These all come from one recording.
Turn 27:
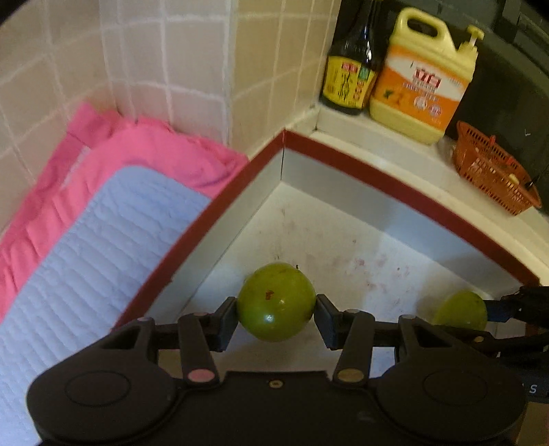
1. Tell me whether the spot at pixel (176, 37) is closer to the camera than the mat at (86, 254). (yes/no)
yes
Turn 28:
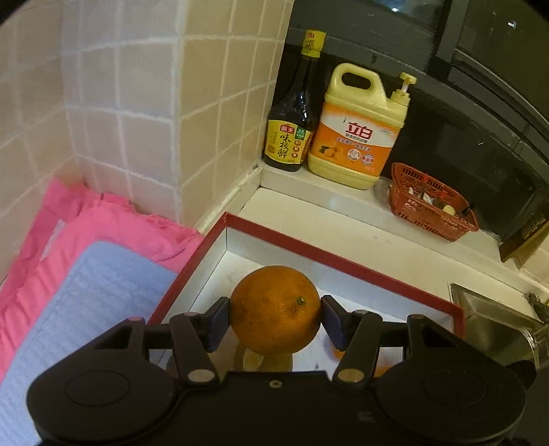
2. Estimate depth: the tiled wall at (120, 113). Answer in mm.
204
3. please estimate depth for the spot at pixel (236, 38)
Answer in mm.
211
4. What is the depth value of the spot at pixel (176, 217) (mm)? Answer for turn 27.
228
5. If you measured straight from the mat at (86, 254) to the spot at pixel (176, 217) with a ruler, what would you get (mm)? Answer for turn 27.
102
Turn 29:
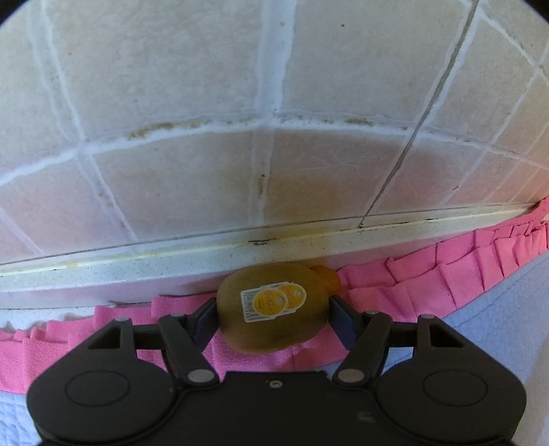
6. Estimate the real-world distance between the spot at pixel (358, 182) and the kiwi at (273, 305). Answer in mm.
82
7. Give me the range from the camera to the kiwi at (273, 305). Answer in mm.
120
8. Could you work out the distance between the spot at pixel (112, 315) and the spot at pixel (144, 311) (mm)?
25
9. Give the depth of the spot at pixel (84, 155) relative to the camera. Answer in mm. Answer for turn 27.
228
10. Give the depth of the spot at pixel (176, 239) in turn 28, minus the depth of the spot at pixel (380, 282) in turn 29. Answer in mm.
95
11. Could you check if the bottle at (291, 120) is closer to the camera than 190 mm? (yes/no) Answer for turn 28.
no
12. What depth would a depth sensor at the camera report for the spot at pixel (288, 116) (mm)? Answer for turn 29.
93
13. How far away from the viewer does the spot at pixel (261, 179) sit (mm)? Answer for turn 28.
494
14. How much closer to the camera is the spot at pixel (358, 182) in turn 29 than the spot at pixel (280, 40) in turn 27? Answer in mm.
65
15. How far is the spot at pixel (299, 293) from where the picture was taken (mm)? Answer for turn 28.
128
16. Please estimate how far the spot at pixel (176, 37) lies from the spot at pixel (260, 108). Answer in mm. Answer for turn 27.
122
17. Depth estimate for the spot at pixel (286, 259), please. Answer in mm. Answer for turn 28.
289
